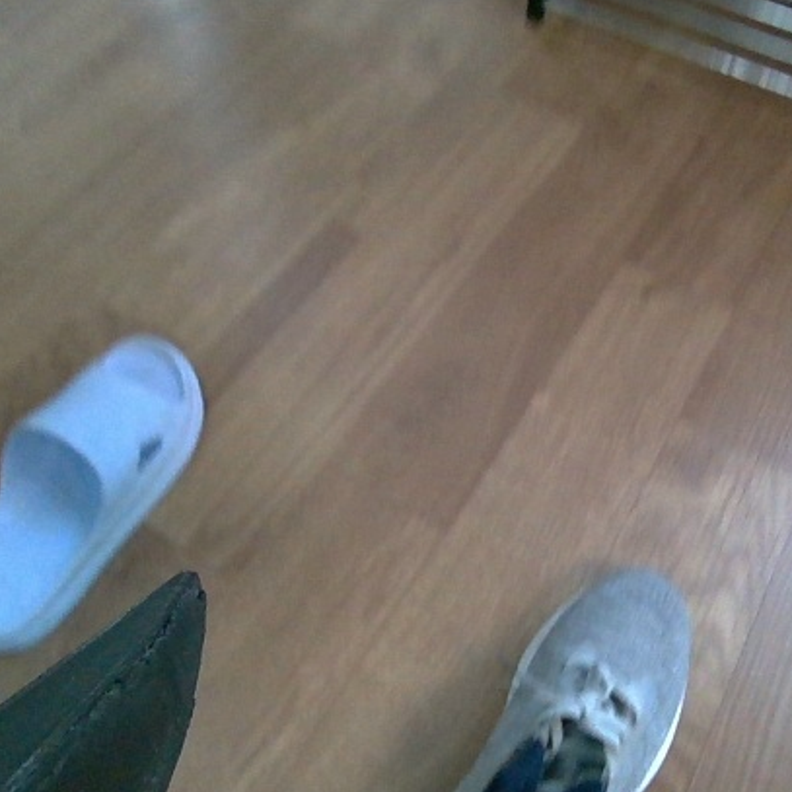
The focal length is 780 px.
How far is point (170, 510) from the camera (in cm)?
55.6
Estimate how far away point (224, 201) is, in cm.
72.0
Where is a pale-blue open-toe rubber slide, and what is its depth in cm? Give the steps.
Location: (94, 458)
Endpoints: (6, 444), (125, 539)
Size in pixels = sqrt((125 - 6)**2 + (539 - 444)**2) = 152 px
Actual size ~ 10.0 cm
Depth = focal length * actual size / size in pixels = 780 * 10.0 / 152 = 51.3 cm
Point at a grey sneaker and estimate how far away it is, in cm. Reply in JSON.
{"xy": [576, 744], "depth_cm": 39.5}
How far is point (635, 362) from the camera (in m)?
0.63
